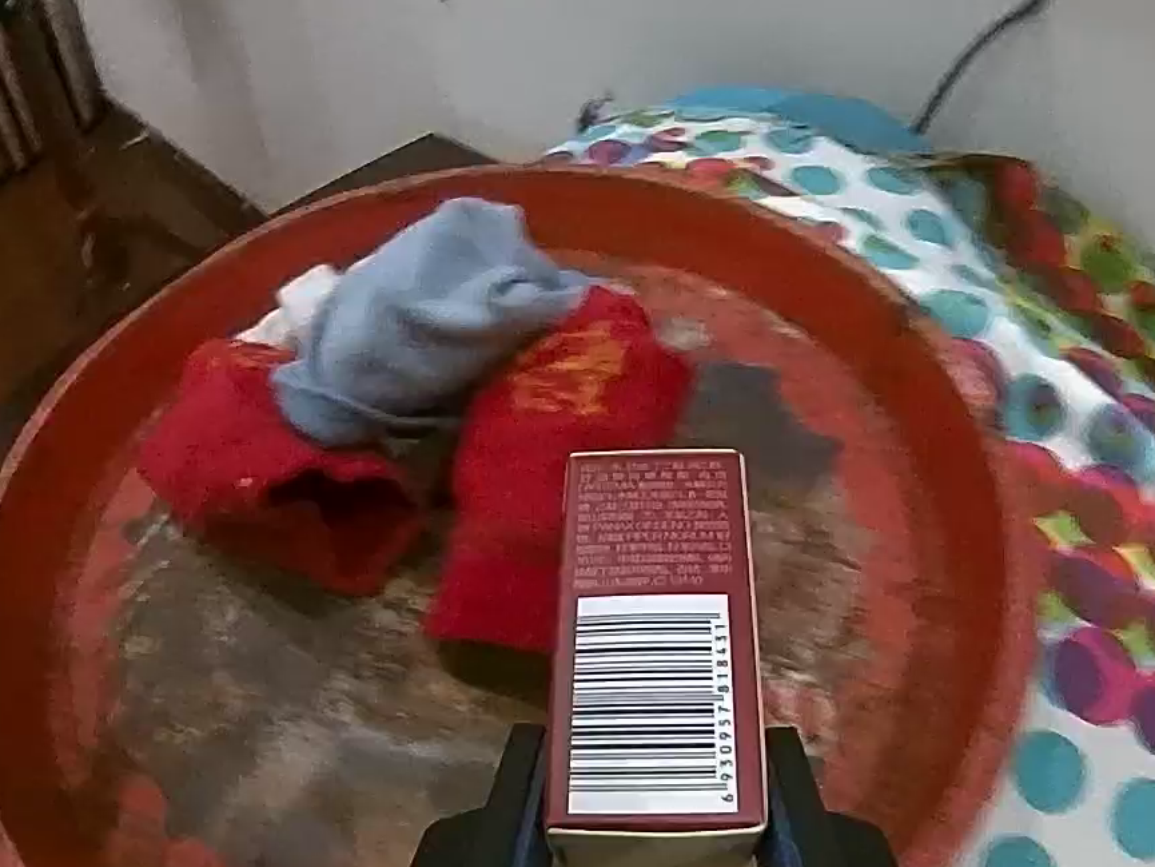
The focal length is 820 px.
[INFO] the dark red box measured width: 28 millimetres
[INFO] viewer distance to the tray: 214 millimetres
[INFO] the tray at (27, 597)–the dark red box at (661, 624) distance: 232 millimetres
